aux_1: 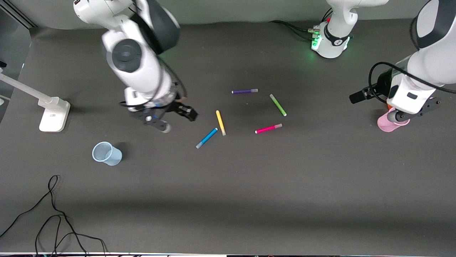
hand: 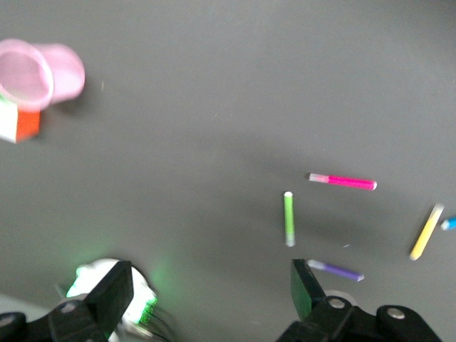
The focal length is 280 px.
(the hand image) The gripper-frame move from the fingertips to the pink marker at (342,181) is 233 millimetres to the right, 14 millimetres up and 384 millimetres forward.
